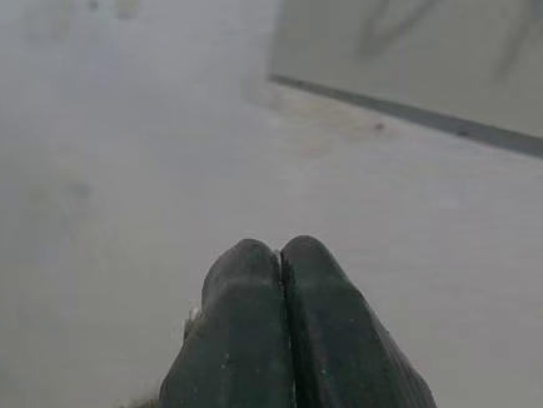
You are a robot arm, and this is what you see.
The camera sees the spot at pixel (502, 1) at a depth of 32.0 centimeters.
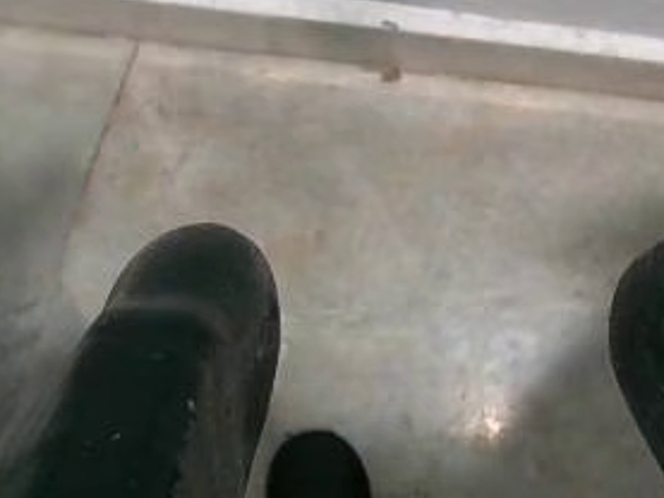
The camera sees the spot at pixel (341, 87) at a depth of 68.6 centimeters.
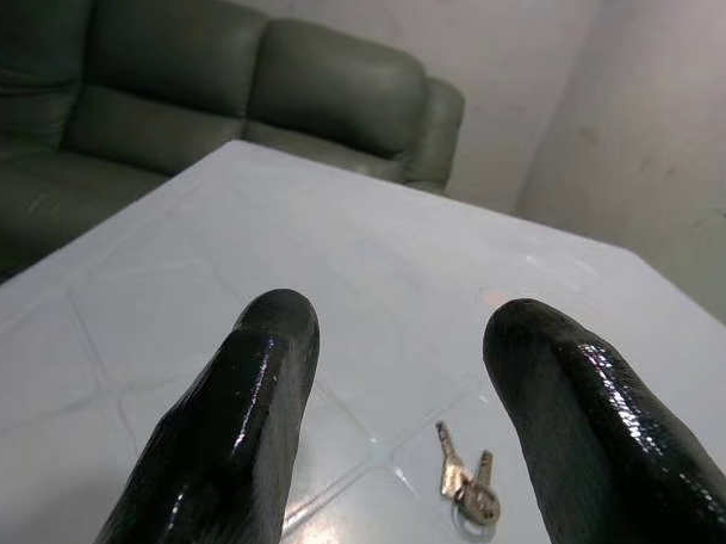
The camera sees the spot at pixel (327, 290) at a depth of 43.3 centimeters.
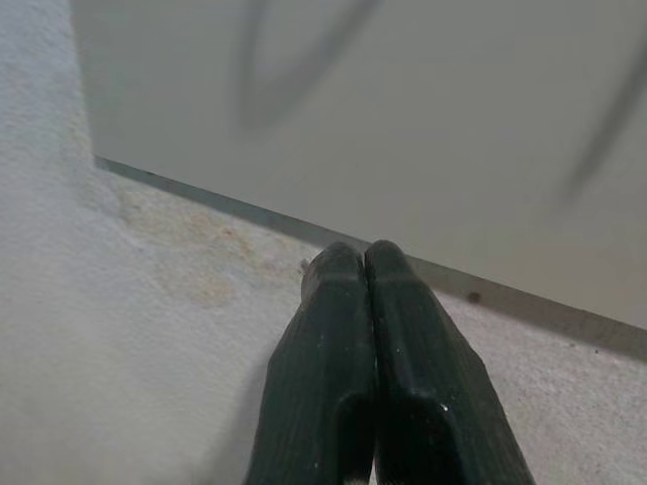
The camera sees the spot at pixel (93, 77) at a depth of 12.7 centimeters.
